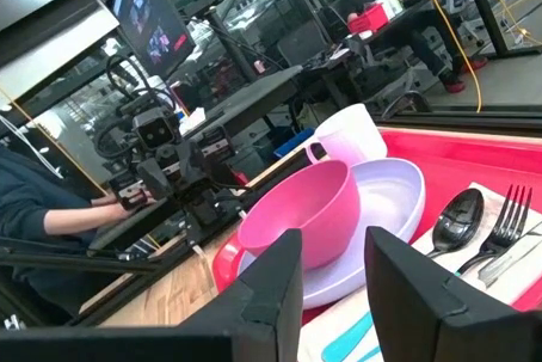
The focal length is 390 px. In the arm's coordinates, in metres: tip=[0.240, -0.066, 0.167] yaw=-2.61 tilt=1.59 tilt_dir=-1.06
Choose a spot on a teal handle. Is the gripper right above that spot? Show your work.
Teal handle: at (339, 349)
Going straight down, the gripper lands: below the image
Offset right in the image ~ -0.078 m
Offset up in the image ~ 0.156 m
Image right, in the arm's axes = (cos(yaw), sin(yaw)) = (cos(-2.61), sin(-2.61)) = (-0.862, -0.507)
Image up, in the arm's axes = (-sin(yaw), cos(yaw)) = (0.507, -0.862)
Move = offset right * image right + offset up * image up = -0.078 * (-0.862, -0.507) + 0.156 * (0.507, -0.862) = (0.146, -0.095) m
Target = tip + move = (0.240, -0.066) + (0.146, -0.095) = (0.386, -0.161) m
Length of the move = sqrt(0.146**2 + (-0.095)**2) = 0.174 m
Lined up (within 0.02 m)? 0.174 >= 0.02, so no
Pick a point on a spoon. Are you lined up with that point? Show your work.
Spoon: at (459, 221)
Going straight down, the gripper lands: below the image
Offset right in the image ~ 0.063 m
Offset up in the image ~ 0.221 m
Image right, in the arm's axes = (cos(yaw), sin(yaw)) = (cos(-2.61), sin(-2.61)) = (-0.862, -0.507)
Image up, in the arm's axes = (-sin(yaw), cos(yaw)) = (0.507, -0.862)
Move = offset right * image right + offset up * image up = 0.063 * (-0.862, -0.507) + 0.221 * (0.507, -0.862) = (0.058, -0.222) m
Target = tip + move = (0.240, -0.066) + (0.058, -0.222) = (0.298, -0.288) m
Length of the move = sqrt(0.058**2 + (-0.222)**2) = 0.229 m
Lined up (within 0.02 m)? 0.229 >= 0.02, so no
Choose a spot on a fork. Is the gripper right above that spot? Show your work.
Fork: at (506, 233)
Going straight down, the gripper lands: below the image
Offset right in the image ~ 0.087 m
Offset up in the image ~ 0.187 m
Image right, in the arm's axes = (cos(yaw), sin(yaw)) = (cos(-2.61), sin(-2.61)) = (-0.862, -0.507)
Image up, in the arm's axes = (-sin(yaw), cos(yaw)) = (0.507, -0.862)
Move = offset right * image right + offset up * image up = 0.087 * (-0.862, -0.507) + 0.187 * (0.507, -0.862) = (0.020, -0.205) m
Target = tip + move = (0.240, -0.066) + (0.020, -0.205) = (0.260, -0.271) m
Length of the move = sqrt(0.020**2 + (-0.205)**2) = 0.206 m
Lined up (within 0.02 m)? 0.206 >= 0.02, so no
